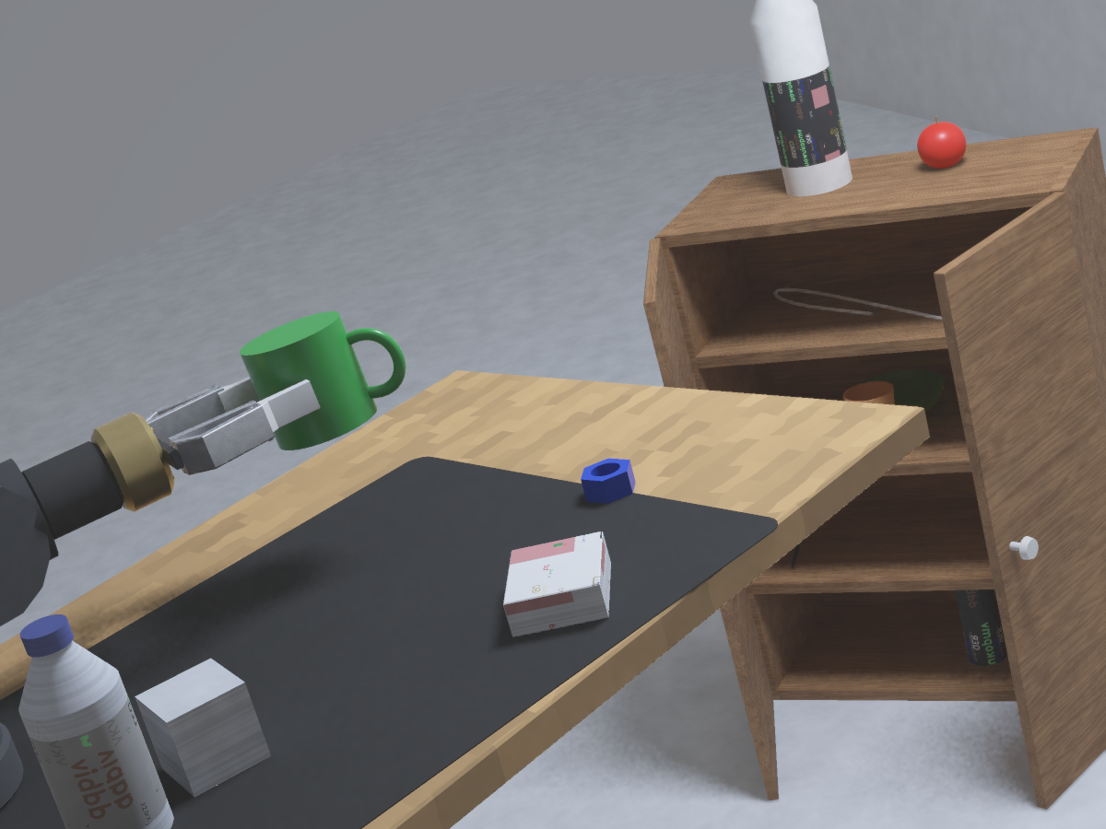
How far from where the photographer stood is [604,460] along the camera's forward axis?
1581 mm

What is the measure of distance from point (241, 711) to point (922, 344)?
1377 millimetres

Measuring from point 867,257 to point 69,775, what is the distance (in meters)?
1.723

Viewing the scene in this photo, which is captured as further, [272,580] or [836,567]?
[836,567]

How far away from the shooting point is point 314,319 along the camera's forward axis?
5.099 ft

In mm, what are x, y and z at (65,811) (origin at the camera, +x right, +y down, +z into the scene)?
(-307, 250, 1223)

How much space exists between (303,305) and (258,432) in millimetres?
3913

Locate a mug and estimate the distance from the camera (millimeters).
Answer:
(326, 372), 1511 millimeters

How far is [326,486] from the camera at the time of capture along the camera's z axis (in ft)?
5.724

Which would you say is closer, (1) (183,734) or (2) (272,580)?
(1) (183,734)

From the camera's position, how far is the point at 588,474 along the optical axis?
1561mm

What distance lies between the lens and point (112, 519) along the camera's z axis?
416.7cm

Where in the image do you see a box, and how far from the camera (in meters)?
[558,584], 1.372 meters

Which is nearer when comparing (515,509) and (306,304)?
(515,509)

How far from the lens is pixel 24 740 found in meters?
1.424

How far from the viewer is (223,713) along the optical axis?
1.281 metres

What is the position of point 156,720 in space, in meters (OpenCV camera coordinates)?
(-0.262, 0.202, 1.283)

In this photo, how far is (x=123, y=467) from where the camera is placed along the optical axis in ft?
4.795

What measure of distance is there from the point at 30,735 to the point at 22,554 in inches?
9.83
